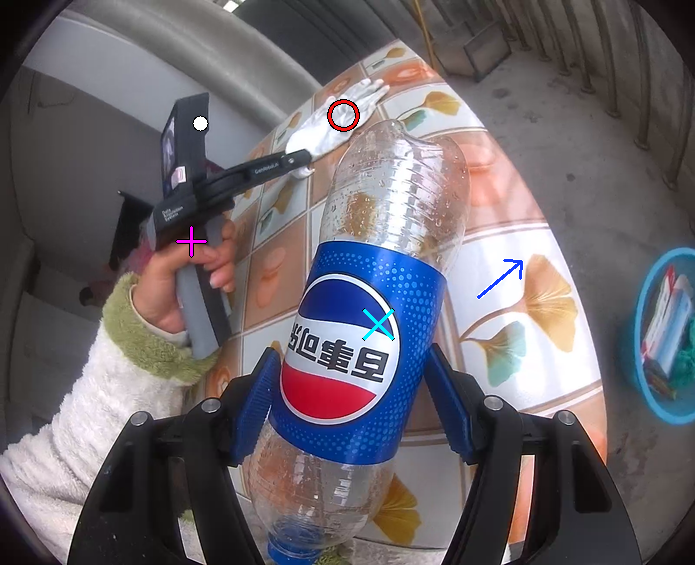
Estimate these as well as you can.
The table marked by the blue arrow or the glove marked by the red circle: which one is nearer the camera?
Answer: the table
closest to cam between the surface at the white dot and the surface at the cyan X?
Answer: the surface at the cyan X
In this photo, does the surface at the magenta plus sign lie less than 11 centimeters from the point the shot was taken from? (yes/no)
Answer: no
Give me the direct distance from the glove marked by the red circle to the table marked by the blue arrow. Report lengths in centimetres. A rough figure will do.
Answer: 24 centimeters
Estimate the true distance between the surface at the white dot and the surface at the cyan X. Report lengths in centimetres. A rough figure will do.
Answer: 16 centimeters
